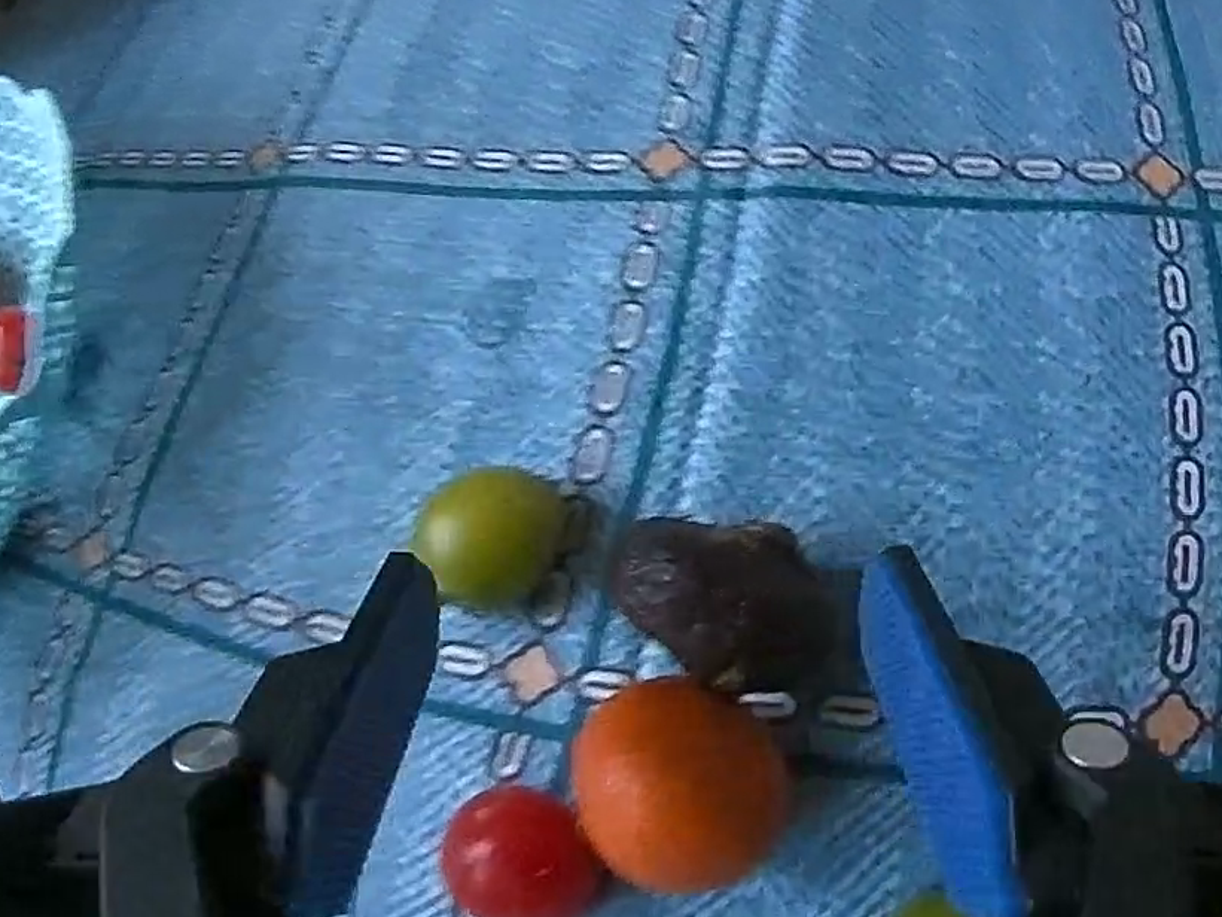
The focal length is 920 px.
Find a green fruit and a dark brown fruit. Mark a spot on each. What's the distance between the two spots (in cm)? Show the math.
Green fruit: at (487, 535), depth ≈ 17.0 cm
Dark brown fruit: at (733, 600), depth ≈ 14.1 cm
Difference across the image ≈ 4.4 cm
Depth difference = 17.0 − 14.1 = 2.9 cm
Straight-line distance = √(difference across the image² + depth difference²) = √(4.4² + 2.9²) = 5.3 cm
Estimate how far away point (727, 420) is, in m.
0.194
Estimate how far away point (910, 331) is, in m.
0.196
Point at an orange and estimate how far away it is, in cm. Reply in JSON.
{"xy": [680, 783], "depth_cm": 12.8}
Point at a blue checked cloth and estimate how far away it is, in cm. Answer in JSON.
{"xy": [956, 244], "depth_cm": 20.5}
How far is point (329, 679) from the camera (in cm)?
8.6
